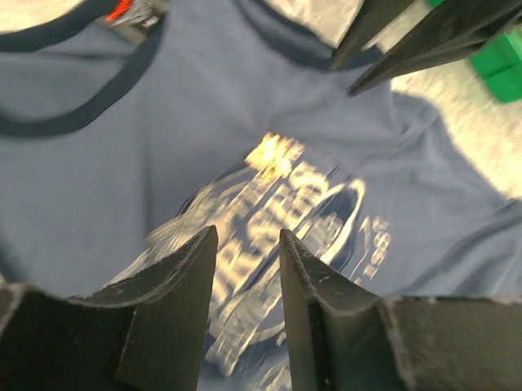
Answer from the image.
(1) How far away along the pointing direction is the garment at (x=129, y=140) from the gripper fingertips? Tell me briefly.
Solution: Roughly 0.115 m.
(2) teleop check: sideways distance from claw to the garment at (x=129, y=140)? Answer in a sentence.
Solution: It's 0.101 m to the left.
